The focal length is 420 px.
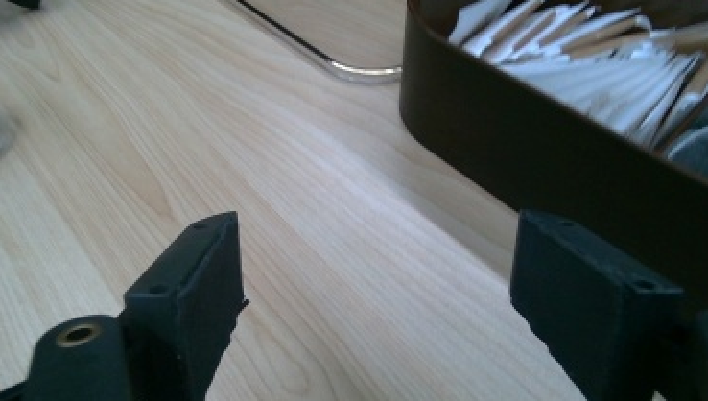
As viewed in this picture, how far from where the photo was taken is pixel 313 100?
241mm

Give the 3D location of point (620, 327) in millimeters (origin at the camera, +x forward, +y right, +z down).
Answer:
(69, 44, 21)

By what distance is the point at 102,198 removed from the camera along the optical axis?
204 millimetres

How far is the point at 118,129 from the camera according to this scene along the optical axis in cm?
23.1

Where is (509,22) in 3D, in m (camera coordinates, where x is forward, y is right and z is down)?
(0.215, 0.079, -0.091)

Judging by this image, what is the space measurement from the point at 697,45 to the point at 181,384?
224 mm

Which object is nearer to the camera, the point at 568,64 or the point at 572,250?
the point at 572,250

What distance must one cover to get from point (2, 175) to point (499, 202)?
25.5 centimetres

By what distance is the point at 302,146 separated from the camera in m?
0.22

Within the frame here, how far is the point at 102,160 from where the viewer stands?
0.717ft

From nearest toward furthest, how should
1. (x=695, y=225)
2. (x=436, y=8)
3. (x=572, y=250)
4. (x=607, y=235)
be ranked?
(x=572, y=250) → (x=695, y=225) → (x=607, y=235) → (x=436, y=8)

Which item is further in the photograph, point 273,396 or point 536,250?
point 273,396

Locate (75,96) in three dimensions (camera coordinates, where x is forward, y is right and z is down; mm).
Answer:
(247, -169, -63)

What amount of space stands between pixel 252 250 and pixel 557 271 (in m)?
0.13

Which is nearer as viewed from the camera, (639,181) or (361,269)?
(639,181)

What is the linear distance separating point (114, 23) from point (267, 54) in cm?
12.3

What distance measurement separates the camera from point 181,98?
9.63 inches

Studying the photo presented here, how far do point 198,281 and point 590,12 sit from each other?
244mm

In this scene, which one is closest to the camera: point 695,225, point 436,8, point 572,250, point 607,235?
point 572,250

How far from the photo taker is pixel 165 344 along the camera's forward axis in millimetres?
65

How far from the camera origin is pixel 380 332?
0.17 meters

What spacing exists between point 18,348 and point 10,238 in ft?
0.19

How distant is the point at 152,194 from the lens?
205 mm
